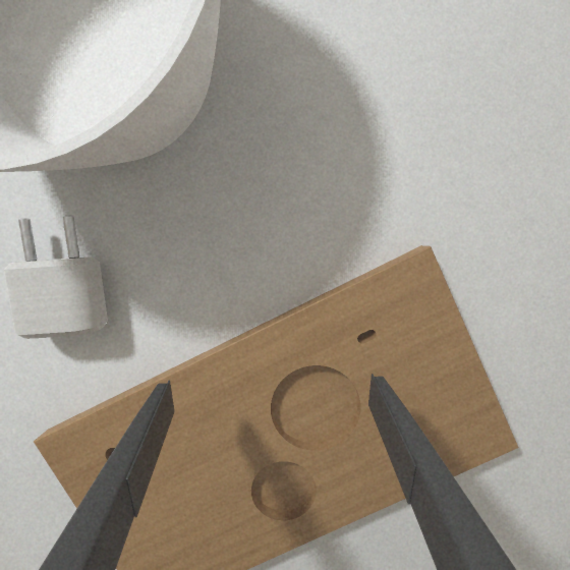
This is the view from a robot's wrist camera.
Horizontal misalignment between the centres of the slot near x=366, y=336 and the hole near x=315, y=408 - 4.2 centimeters
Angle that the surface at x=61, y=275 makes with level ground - 7°
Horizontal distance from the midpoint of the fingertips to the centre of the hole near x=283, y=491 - 6.6 centimeters
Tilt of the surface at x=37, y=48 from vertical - 90°
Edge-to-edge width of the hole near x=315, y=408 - 4.3 centimeters
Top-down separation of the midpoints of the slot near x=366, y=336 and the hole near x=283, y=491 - 8.7 centimeters
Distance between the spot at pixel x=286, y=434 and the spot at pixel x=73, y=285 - 11.8 centimeters
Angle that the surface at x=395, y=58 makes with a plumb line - 90°
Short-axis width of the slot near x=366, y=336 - 0.5 centimeters
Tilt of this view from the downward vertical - 8°
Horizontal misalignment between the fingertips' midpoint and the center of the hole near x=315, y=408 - 3.0 centimeters
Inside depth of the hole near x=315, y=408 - 0.6 centimeters
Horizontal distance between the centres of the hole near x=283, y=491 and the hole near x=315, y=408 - 4.5 centimeters
